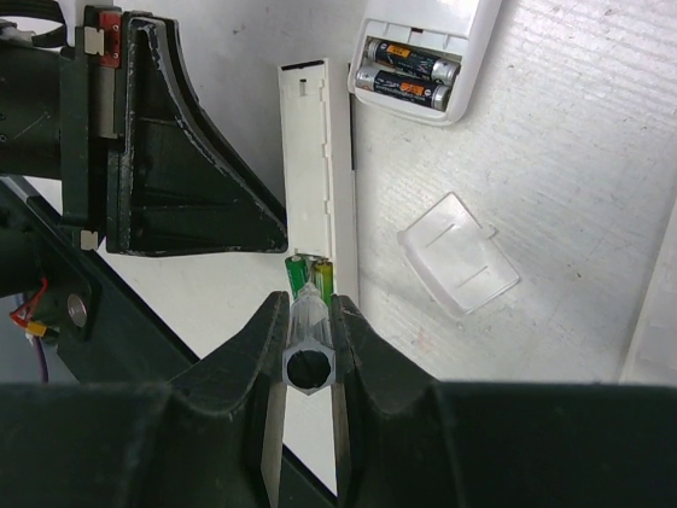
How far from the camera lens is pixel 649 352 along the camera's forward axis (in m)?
0.181

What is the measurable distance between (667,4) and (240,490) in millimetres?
192

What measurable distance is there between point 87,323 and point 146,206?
0.254 meters

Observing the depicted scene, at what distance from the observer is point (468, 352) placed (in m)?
0.223

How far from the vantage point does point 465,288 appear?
0.706ft

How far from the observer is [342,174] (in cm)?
22.6

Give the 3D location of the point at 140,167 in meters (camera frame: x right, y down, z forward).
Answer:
(-0.086, -0.038, 0.201)

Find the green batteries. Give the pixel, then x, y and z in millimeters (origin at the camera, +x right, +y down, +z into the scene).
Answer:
(296,274), at (-21, 10, 234)

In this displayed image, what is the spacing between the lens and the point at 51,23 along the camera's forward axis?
0.355 m

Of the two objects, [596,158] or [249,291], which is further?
[249,291]

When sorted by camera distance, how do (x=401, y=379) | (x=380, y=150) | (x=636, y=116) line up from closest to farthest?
(x=401, y=379)
(x=636, y=116)
(x=380, y=150)

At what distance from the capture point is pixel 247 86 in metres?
0.264

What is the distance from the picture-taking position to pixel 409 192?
0.732 feet

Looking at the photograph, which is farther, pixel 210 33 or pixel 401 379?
pixel 210 33

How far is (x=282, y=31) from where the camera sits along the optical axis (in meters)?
0.243

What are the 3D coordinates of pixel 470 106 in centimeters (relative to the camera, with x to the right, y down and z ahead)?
(5.5, -6.2, 20.0)

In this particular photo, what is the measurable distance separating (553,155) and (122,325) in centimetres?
34.7

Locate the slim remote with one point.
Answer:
[317,163]

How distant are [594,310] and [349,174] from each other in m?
0.120
